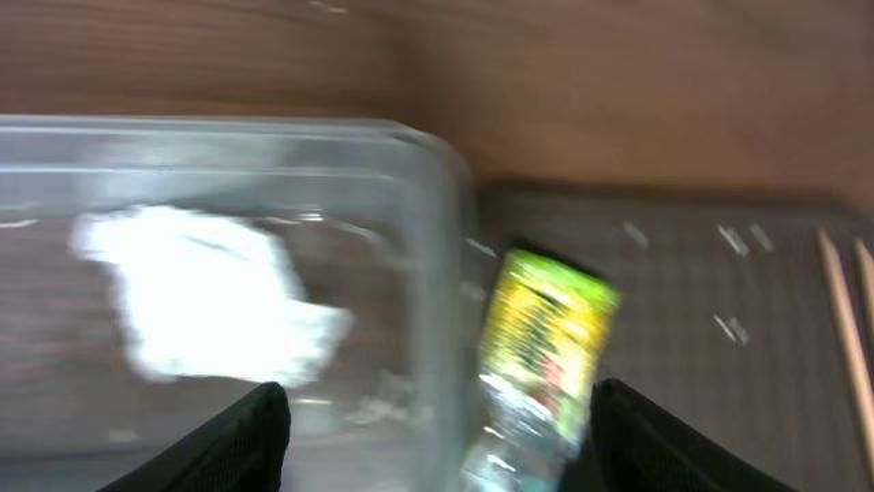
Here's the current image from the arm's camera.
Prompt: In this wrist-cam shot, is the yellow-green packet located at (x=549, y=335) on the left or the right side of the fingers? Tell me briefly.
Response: Right, as far as I can tell.

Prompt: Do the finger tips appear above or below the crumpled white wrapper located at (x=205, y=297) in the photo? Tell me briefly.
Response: In the photo, the finger tips are below the crumpled white wrapper located at (x=205, y=297).

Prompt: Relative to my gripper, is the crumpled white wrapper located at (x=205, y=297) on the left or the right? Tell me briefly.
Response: My answer: left.

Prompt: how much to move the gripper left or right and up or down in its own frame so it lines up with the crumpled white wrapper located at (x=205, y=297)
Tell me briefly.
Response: You'd move 10.6 cm to the left and 3.6 cm down.

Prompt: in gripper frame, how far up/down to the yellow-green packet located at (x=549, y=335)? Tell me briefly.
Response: Shift 7.3 cm down.

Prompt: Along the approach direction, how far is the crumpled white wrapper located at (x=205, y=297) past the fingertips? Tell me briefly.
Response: Around 9.8 cm to go.

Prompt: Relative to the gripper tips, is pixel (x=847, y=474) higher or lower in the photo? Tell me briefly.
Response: In the photo, pixel (x=847, y=474) appears lower than the gripper tips.

